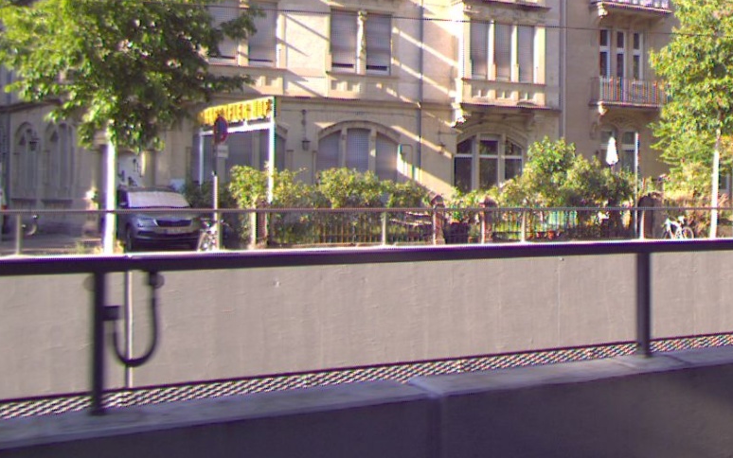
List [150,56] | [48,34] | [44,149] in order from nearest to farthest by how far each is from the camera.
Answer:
1. [48,34]
2. [150,56]
3. [44,149]

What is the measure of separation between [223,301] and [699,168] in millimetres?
23431

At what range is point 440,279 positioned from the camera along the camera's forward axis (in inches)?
467

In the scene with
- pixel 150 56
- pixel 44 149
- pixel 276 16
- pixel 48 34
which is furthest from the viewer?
pixel 44 149

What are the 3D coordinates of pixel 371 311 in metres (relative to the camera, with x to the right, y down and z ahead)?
(0.09, 0.97, 11.58)

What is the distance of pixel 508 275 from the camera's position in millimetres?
12234

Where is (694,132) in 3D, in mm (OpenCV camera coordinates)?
(11810, -3292, 32165)

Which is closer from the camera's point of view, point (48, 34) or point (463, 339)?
point (463, 339)

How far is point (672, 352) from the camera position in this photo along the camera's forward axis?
13.3 m

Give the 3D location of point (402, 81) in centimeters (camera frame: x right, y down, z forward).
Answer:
(126, -486, 3203)

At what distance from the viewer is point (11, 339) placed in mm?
10230

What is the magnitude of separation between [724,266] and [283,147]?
1920 centimetres

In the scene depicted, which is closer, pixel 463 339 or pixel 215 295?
pixel 215 295

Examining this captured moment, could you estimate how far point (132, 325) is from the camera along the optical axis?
10624 mm

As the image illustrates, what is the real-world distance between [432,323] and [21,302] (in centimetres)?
459

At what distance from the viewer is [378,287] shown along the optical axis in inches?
457

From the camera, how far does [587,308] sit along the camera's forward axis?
12.7 meters

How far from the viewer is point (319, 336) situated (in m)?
11.3

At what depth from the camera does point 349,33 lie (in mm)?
31490

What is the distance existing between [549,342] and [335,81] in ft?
65.4

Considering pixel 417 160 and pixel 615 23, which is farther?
pixel 615 23

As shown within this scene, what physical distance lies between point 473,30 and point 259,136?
812 centimetres

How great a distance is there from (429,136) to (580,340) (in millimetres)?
20200
